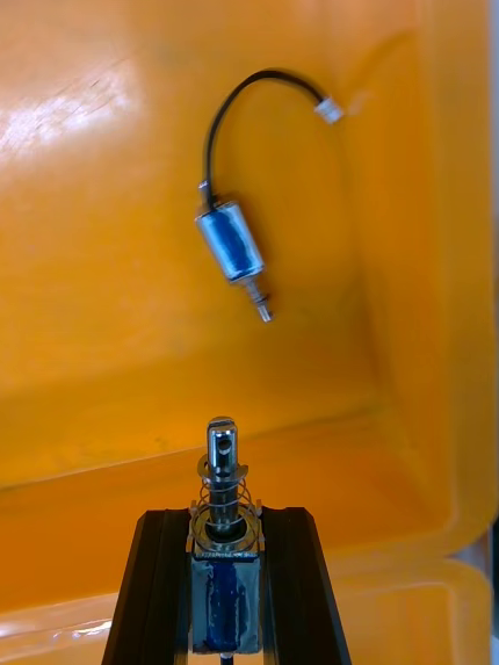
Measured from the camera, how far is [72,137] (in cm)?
15.9

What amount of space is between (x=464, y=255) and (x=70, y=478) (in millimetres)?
209

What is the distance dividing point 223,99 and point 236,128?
0.01 metres

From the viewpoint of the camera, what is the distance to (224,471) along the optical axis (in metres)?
0.09

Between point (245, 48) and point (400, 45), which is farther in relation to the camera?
point (245, 48)

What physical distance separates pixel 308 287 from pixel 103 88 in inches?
4.26

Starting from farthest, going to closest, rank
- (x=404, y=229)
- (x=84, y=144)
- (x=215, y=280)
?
(x=215, y=280) → (x=84, y=144) → (x=404, y=229)

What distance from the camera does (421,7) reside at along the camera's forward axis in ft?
0.31

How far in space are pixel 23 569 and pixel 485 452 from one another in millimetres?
189

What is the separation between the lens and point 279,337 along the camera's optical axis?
20.3cm

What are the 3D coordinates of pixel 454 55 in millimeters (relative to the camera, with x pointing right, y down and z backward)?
(45, -60, -97)

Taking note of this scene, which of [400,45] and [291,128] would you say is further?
[291,128]

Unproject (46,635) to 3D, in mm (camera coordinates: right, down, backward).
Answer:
(-83, 123, -187)

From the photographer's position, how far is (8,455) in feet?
0.74

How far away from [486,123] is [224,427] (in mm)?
91

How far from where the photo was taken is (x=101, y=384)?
8.25 inches

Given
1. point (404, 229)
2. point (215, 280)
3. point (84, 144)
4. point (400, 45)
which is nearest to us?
point (400, 45)

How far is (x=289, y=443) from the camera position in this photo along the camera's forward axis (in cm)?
22.3

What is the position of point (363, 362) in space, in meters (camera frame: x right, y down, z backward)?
(0.052, 0.014, -0.212)

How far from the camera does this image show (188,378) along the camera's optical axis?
0.21 meters

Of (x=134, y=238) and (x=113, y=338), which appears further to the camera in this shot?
(x=113, y=338)

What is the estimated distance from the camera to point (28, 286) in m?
0.18

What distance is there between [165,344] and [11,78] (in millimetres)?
116
